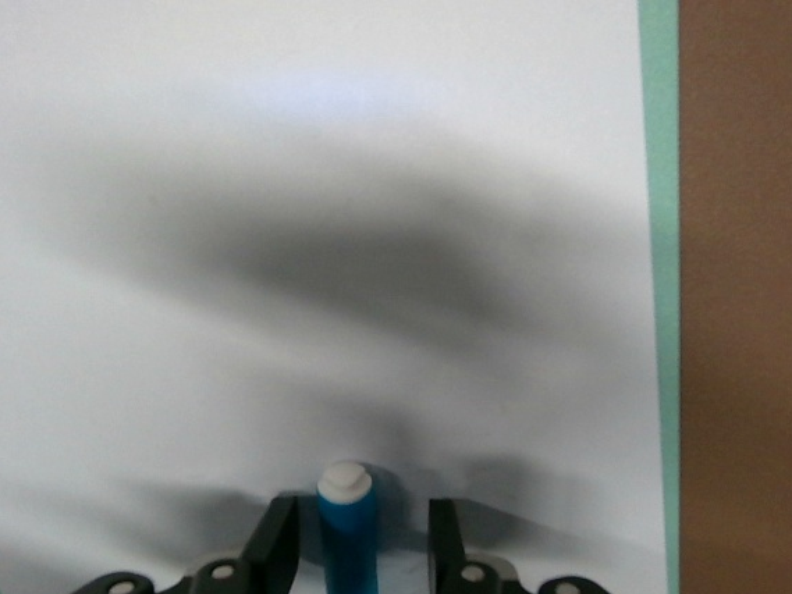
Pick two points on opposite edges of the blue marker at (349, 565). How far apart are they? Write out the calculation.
Actual size: about 1.5 cm
Opposite edges: (325, 568), (376, 563)
Size in the image = sqrt((376 - 325)^2 + (568 - 563)^2) = 51 px
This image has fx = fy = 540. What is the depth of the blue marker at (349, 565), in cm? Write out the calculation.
Distance = focal length * actual size / size in the image = 540 * 1.5 / 51 = 15.9 cm
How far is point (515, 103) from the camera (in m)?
0.131
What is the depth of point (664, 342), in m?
0.148
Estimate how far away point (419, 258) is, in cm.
14.1
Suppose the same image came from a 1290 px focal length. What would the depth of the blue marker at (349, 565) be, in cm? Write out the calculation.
Distance = focal length * actual size / size in the image = 1290 * 1.5 / 51 = 37.9 cm
